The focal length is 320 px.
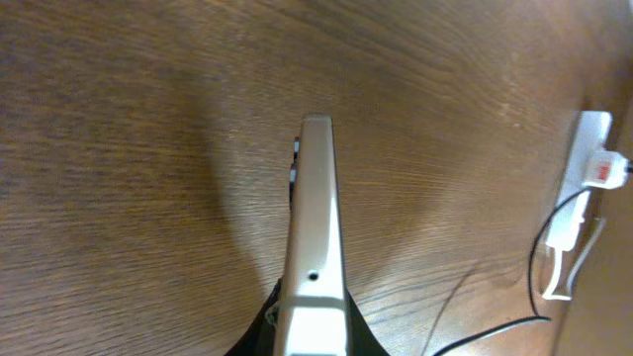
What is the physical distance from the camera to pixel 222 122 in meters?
0.124

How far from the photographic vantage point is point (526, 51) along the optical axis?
0.967ft

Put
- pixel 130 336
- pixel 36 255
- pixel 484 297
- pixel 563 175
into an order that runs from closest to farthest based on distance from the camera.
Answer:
pixel 36 255
pixel 130 336
pixel 484 297
pixel 563 175

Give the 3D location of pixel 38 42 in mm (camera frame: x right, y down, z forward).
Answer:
(-76, -37, 86)

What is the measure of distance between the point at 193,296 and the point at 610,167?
0.536m

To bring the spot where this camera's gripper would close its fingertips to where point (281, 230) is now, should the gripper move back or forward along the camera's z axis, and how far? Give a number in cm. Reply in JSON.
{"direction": "forward", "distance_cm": 5.8}

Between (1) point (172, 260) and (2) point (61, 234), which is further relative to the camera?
(1) point (172, 260)

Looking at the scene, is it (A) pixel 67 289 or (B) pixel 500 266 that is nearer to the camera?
(A) pixel 67 289

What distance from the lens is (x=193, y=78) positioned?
0.373 ft

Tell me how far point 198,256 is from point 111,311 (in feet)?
0.110

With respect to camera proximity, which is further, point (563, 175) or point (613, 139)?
point (613, 139)

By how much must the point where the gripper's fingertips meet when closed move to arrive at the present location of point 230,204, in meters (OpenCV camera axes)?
(-0.035, -0.023, 0.038)

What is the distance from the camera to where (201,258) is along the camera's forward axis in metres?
0.129

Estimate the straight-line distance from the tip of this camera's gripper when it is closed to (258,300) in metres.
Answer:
0.068

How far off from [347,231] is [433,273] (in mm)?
123

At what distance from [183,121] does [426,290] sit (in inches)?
9.10

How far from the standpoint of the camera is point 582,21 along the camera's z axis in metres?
0.381

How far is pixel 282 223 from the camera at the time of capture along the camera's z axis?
0.153 meters

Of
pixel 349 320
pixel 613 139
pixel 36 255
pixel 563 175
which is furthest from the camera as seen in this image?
pixel 613 139

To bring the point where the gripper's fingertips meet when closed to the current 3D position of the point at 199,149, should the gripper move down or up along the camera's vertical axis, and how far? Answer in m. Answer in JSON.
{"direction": "up", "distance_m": 0.045}

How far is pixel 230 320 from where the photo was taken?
14.5 cm

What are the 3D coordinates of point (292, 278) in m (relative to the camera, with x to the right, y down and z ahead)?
(-0.005, 0.019, 0.062)

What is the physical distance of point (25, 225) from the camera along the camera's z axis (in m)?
0.092

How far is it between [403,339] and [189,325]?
0.606ft

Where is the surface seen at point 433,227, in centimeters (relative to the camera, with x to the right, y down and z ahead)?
(9.0, 3.8, 24.8)

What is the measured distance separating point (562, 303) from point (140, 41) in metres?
0.910

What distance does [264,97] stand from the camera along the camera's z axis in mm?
133
